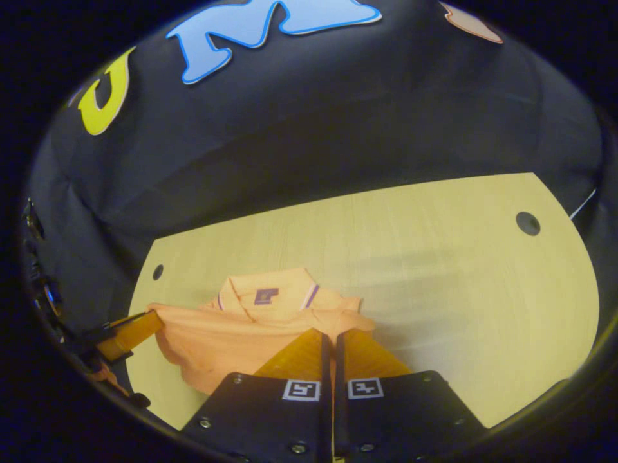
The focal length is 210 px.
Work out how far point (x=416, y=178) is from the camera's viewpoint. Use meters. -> 0.378 m
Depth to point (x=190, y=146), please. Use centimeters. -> 34.8 cm
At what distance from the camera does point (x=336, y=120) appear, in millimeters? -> 302 mm
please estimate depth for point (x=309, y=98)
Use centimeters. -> 27.2 cm
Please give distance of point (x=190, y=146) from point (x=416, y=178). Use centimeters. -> 47.9 cm
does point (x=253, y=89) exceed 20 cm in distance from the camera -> yes
